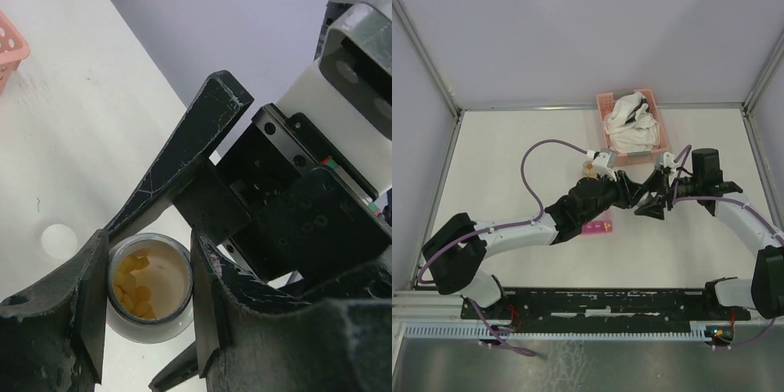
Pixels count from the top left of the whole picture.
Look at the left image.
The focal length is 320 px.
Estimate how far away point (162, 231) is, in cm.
43.4
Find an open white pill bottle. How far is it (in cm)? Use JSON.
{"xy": [149, 282], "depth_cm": 13.2}
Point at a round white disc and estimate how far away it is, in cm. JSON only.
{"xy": [58, 242], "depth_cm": 33.9}
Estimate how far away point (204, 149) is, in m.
0.14
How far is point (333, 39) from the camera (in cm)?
10.6
